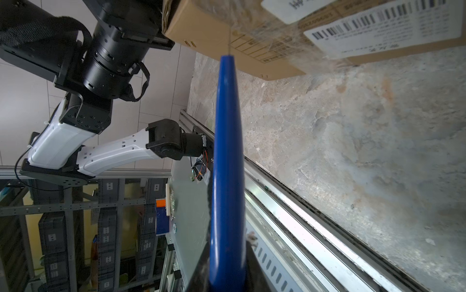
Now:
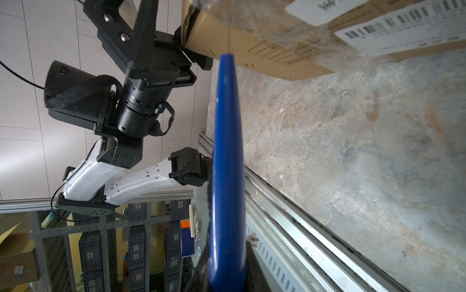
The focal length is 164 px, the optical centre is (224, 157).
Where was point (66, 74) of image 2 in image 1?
moved
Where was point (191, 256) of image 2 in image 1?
[165, 234]
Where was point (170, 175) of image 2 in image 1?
[147, 146]
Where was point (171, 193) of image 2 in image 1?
[148, 171]
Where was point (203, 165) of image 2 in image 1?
[183, 140]
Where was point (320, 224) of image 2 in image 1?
[289, 190]
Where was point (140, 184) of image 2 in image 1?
[113, 152]
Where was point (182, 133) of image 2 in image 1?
[162, 108]
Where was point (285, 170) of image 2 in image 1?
[262, 142]
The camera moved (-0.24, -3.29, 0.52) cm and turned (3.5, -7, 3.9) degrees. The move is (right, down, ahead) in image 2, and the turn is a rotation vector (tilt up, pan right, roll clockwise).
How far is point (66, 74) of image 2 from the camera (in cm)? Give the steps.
In image 1: it moved, so can't triangulate
Estimated depth ≈ 20.2 cm
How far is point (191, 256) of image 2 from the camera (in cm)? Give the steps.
In image 1: (165, 234)
Lens distortion: small, but non-square pixels can throw off triangulation
Estimated depth ≈ 78.8 cm
